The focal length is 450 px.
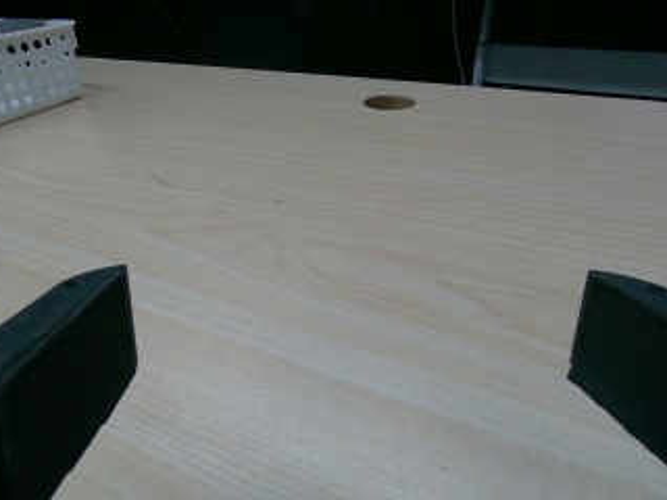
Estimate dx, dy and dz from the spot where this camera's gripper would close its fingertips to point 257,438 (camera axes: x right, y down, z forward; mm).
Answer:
(-27, 52, 30)

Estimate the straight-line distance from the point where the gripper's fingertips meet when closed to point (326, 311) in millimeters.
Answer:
82

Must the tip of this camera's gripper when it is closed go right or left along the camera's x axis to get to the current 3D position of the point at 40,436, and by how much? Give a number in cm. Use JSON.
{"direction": "left", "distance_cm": 4.2}

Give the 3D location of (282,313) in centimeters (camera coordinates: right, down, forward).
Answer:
(-2.2, 2.7, 19.2)

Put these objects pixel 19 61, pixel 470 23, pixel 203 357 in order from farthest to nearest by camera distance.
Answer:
pixel 470 23 → pixel 19 61 → pixel 203 357

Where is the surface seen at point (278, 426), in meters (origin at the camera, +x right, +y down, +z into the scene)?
(-0.018, 0.058, 0.147)

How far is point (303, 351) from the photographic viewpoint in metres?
0.174

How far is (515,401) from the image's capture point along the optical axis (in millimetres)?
156

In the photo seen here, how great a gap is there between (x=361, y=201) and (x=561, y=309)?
0.408ft

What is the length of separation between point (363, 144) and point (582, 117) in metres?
0.194

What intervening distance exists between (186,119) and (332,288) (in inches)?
10.99

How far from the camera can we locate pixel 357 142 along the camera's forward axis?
352mm

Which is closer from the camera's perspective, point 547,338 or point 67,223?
point 547,338

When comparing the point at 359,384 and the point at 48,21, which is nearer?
the point at 359,384

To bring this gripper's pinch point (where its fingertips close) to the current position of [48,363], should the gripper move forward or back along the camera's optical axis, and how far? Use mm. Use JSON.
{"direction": "back", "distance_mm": 53}

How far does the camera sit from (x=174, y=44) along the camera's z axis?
1.785 metres

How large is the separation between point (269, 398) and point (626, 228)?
0.208 metres

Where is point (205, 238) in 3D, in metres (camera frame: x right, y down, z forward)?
(-0.070, -0.006, 0.241)

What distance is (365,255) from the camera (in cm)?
22.7

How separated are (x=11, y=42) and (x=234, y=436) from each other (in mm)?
439

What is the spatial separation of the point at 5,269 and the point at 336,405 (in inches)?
7.23

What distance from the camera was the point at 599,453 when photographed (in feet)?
0.460

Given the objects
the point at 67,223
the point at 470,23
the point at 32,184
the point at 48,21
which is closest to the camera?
the point at 67,223

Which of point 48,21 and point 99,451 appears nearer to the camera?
point 99,451

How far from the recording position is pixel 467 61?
2.106 meters

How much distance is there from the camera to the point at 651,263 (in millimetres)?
220

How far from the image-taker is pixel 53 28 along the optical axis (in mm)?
426
